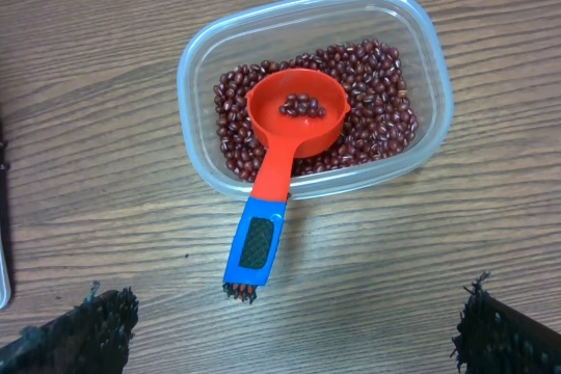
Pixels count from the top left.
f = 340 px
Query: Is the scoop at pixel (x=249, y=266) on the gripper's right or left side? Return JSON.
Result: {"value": "left"}
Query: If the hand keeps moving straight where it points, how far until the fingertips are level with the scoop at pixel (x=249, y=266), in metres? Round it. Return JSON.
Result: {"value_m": 0.06}
